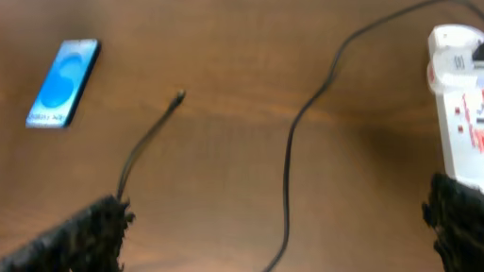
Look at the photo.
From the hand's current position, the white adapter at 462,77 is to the right.
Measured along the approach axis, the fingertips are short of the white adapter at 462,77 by twenty-four centimetres.
